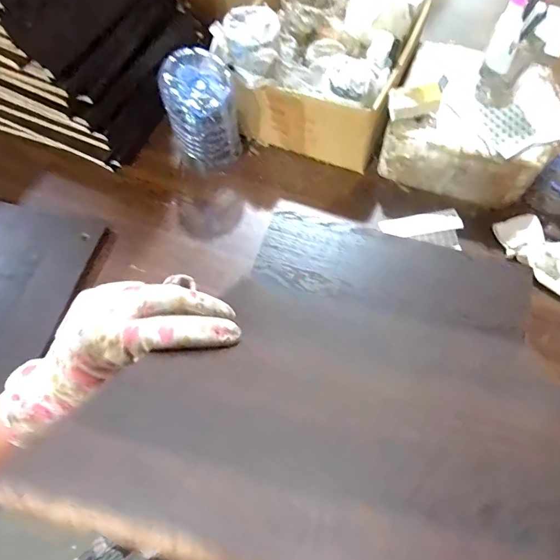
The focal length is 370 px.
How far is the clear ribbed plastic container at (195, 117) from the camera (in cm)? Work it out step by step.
Opposite edges: (188, 47), (208, 170)
True size: about 19.0 cm
Apparent size = sqrt((208 - 188)^2 + (170 - 47)^2) = 125 px
Distance from the camera = focal length * true size / apparent size = 370 * 19.0 / 125 = 56.2 cm
